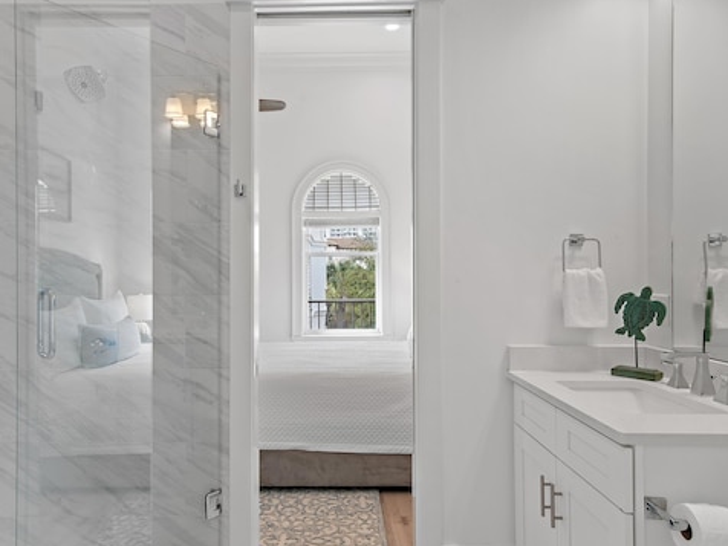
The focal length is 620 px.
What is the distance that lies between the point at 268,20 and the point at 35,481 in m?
1.91

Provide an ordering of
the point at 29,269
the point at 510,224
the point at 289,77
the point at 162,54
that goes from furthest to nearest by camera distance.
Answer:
the point at 289,77 > the point at 510,224 > the point at 162,54 > the point at 29,269

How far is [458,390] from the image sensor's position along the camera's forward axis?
8.11 feet

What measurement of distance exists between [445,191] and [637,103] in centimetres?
83

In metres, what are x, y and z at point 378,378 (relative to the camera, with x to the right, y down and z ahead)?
(0.08, 0.59, 3.44)

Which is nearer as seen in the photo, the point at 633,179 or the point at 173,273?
the point at 173,273

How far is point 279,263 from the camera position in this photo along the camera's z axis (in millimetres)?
5650

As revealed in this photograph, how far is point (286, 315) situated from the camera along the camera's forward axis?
5625 millimetres

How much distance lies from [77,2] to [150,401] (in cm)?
120

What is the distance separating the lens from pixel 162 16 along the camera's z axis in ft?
7.24

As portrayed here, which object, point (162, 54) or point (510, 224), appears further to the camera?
point (510, 224)

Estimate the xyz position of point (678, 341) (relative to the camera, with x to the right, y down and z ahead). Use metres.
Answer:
(1.14, 0.25, 2.31)

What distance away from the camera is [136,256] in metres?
1.89

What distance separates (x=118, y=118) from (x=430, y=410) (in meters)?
1.53

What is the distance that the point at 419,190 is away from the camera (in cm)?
247

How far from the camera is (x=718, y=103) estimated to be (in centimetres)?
209

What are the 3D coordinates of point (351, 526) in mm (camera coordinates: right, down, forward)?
(-64, 1219, 2948)

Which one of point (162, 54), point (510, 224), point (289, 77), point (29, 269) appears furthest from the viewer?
point (289, 77)

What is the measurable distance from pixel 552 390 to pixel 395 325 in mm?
3625

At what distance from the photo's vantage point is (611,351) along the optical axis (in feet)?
8.22

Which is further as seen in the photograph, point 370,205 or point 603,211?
point 370,205

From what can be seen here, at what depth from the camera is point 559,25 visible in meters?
2.53

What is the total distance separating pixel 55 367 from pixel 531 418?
156 cm
